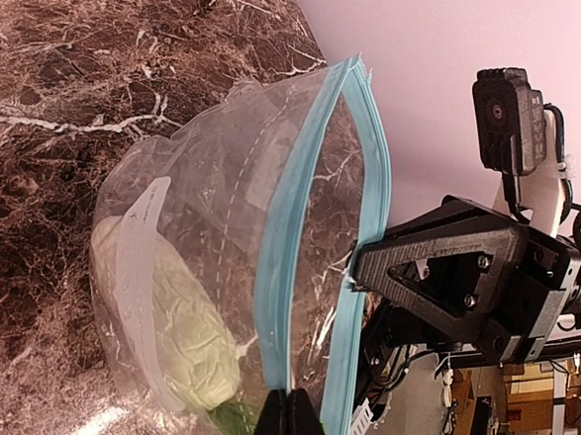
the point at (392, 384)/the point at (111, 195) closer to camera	The point at (111, 195)
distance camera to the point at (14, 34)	171 mm
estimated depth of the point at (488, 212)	160 mm
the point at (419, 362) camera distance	603 mm
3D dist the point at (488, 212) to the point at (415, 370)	530 mm
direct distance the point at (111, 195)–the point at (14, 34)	157 mm
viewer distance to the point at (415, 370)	579 mm
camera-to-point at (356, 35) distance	599 mm
